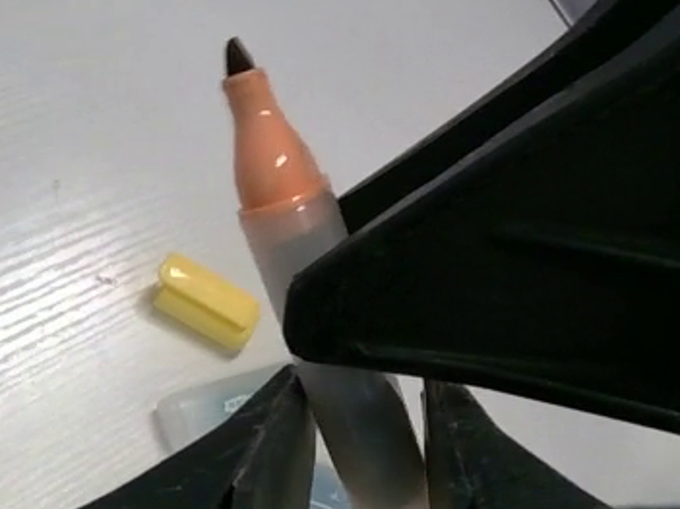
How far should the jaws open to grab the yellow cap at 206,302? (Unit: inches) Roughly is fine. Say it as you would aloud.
one inch
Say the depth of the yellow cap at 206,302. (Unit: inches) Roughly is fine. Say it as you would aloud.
twelve inches
